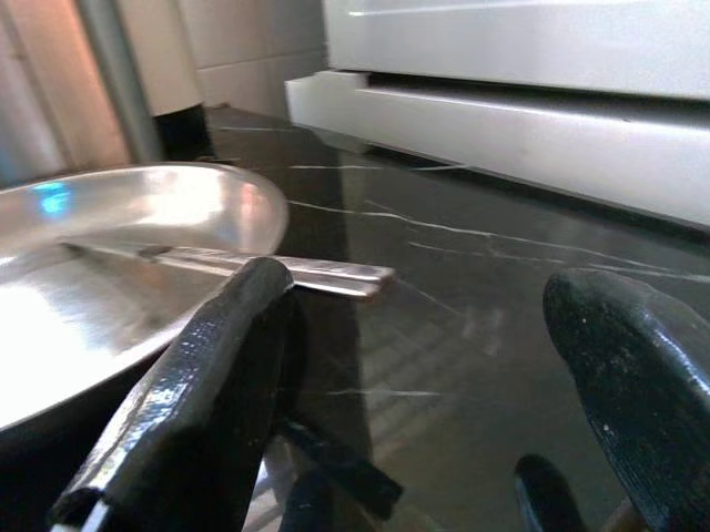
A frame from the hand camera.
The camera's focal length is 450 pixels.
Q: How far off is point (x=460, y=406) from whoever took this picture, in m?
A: 0.123m
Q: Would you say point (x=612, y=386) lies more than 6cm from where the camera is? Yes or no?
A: yes
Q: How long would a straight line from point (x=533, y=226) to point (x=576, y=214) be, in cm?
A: 2.8cm
